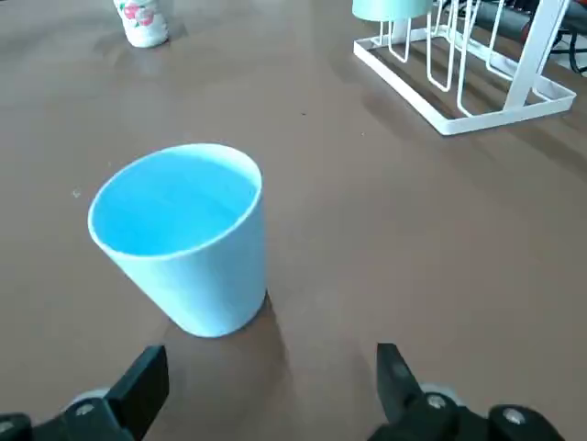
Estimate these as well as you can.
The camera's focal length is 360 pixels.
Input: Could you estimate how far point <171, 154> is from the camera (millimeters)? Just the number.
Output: 183
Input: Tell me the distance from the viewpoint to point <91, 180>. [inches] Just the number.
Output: 12.3
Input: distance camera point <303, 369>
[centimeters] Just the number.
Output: 18.0
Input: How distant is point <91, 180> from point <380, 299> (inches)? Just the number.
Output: 10.5
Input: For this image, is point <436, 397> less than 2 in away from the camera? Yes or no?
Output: No
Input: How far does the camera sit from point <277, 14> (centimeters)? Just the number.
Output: 61.9
